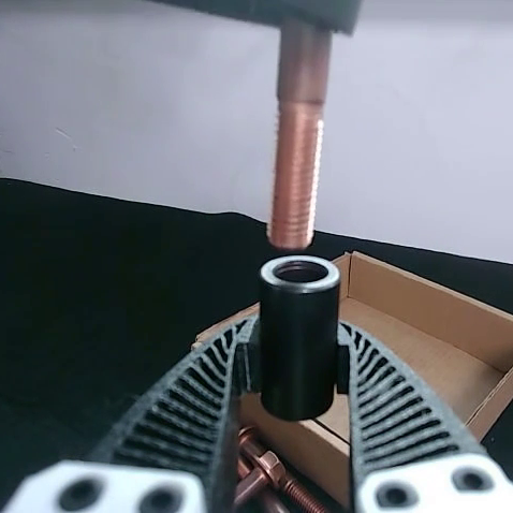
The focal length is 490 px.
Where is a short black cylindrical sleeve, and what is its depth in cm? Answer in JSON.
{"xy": [298, 309], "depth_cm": 11.3}
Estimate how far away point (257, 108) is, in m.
0.500
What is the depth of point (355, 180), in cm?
49.2
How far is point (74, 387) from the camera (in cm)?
34.5
